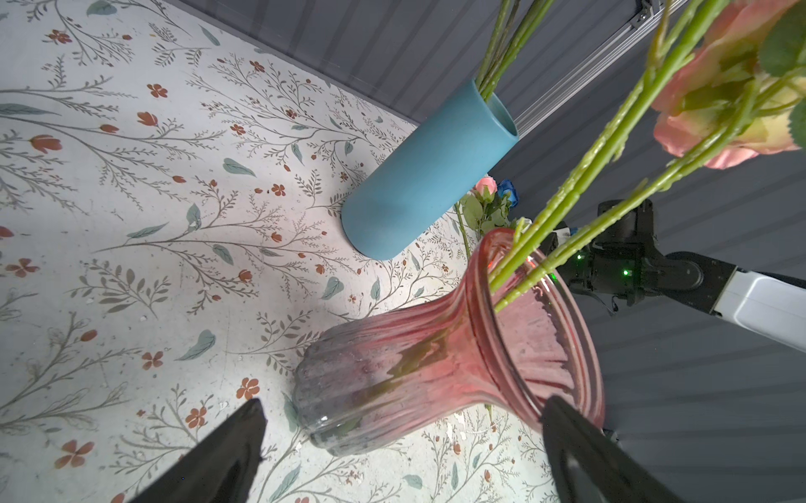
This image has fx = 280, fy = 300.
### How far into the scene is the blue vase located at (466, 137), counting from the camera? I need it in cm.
~25.2 cm

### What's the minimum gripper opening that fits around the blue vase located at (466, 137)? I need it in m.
~0.082 m

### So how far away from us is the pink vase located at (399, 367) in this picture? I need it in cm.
~17.6 cm

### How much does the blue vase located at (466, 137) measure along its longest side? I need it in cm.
~22.1 cm

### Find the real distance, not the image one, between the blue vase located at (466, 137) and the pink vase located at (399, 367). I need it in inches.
~7.5 in

